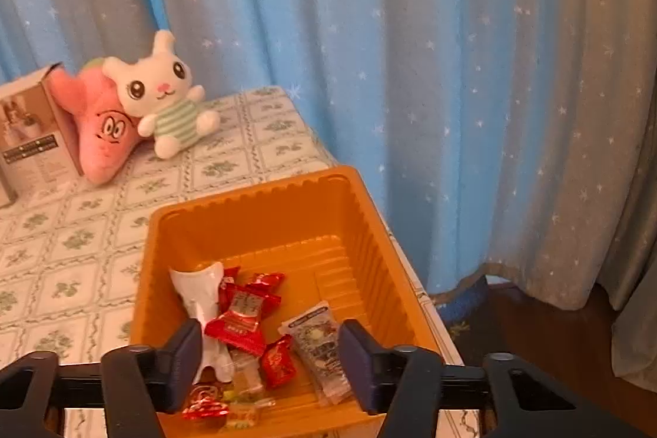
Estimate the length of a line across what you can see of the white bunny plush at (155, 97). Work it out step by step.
Actual size ≈ 11.1 cm
Edge pixels: (127, 114), (190, 78)
Size in pixels = √((190 − 127)² + (114 − 78)²) = 73 px
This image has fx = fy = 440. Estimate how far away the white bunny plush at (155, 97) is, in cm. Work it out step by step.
Depth = focal length × actual size ÷ size in pixels = 440 × 11.1 ÷ 73 = 66.9 cm
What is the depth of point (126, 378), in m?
0.08
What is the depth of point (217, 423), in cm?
30.8
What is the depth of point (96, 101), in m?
0.65
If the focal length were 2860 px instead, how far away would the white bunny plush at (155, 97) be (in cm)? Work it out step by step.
Depth = focal length × actual size ÷ size in pixels = 2860 × 11.1 ÷ 73 = 434.9 cm
